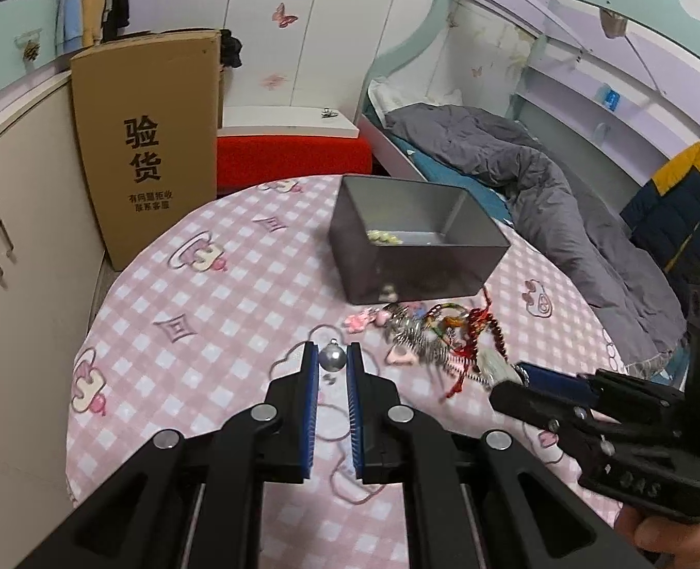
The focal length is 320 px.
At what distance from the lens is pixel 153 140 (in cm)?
71.0

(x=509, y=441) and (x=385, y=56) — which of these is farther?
(x=385, y=56)

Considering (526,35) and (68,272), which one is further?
(526,35)

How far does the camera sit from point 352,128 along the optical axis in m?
1.345

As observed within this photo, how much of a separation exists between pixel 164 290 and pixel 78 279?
0.825m

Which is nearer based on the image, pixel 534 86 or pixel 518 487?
pixel 518 487

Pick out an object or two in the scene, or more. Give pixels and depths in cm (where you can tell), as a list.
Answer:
- cardboard box (145, 141): 70.0 cm
- grey quilt (537, 172): 98.4 cm
- grey metal box (413, 242)
- red stool (294, 162): 131.8 cm
- pink checked tablecloth (207, 316): 21.7 cm
- small silver bead pendant (331, 358): 12.1 cm

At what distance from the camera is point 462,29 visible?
4.217 feet

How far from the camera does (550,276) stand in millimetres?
369

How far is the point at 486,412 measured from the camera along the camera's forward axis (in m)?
0.218

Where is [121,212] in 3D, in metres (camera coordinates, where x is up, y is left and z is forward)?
(0.231, 0.741, 0.825)

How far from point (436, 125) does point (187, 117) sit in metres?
1.067

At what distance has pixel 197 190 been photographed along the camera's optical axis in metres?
0.910

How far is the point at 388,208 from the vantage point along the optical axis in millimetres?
310

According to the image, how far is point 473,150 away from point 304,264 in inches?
46.39

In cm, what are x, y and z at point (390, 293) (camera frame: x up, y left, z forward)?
(-0.8, -3.3, 26.3)

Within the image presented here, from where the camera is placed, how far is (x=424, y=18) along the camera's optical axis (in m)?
1.204

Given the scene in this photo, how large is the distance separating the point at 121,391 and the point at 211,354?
0.230 feet
